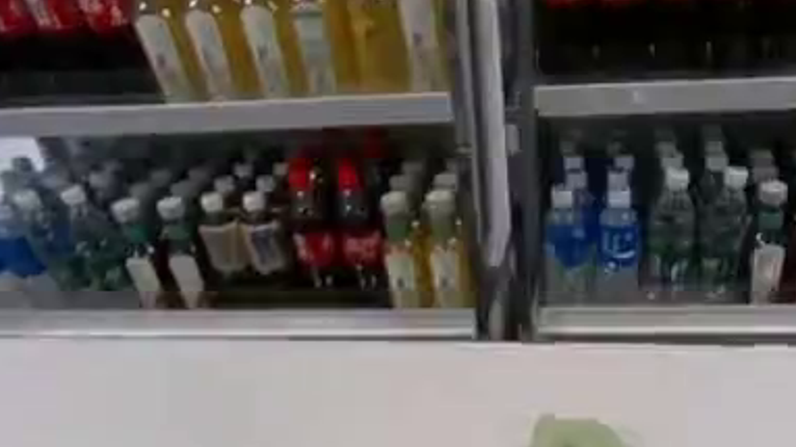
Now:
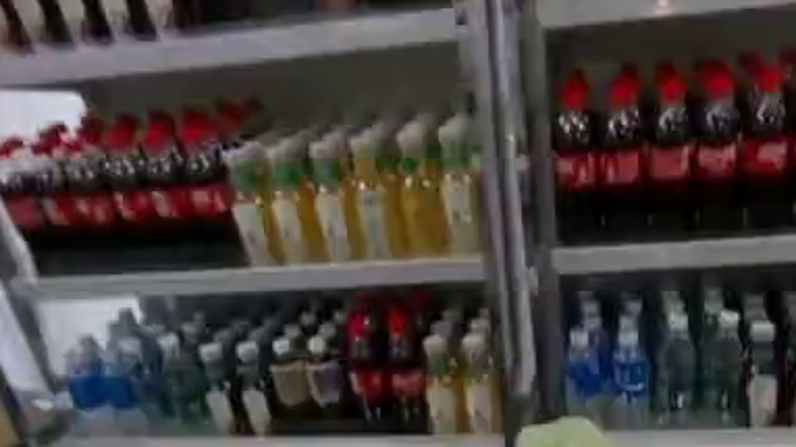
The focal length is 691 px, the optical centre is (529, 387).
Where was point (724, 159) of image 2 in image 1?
out of view
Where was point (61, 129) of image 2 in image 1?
out of view
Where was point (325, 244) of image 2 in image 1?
[255, 72]
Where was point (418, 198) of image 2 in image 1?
[370, 14]
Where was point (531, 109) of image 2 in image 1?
out of view
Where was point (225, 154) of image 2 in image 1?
out of view
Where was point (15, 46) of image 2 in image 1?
out of view
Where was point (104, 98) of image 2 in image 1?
out of view
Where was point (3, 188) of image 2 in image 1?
out of view
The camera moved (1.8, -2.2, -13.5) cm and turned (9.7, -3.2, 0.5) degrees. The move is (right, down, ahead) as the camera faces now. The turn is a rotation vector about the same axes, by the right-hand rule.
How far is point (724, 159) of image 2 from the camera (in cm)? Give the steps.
Match in image 1: out of view, so can't triangulate
Estimated depth ~ 102.8 cm
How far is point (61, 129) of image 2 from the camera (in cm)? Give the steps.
Match in image 1: out of view, so can't triangulate
Estimated depth ~ 129.6 cm
